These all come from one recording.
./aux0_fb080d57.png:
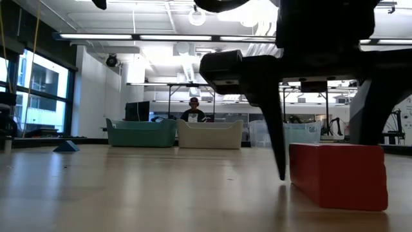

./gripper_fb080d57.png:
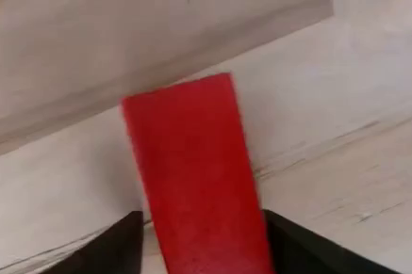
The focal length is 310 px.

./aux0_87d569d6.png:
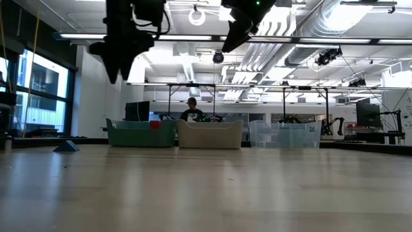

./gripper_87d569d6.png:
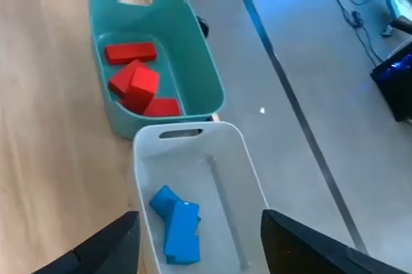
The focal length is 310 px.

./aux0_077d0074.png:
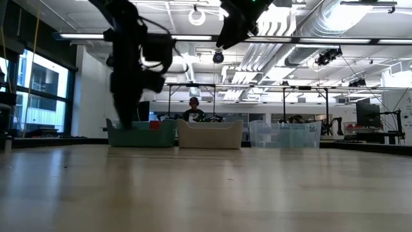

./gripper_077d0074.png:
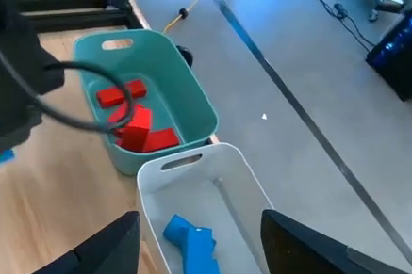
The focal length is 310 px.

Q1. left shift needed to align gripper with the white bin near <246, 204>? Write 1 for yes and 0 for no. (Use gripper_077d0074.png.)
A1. 0

